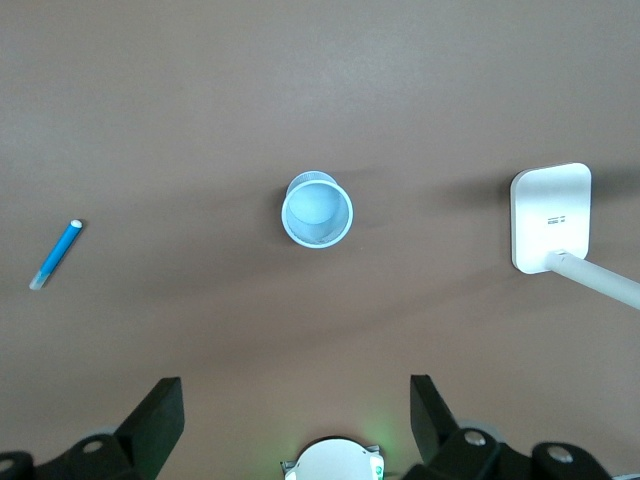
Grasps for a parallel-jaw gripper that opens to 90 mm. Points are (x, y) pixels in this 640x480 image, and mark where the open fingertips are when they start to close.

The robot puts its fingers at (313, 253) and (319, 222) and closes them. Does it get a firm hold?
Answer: Yes

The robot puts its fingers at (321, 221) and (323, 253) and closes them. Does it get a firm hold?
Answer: Yes

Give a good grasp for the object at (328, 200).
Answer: [[307, 211], [357, 201]]

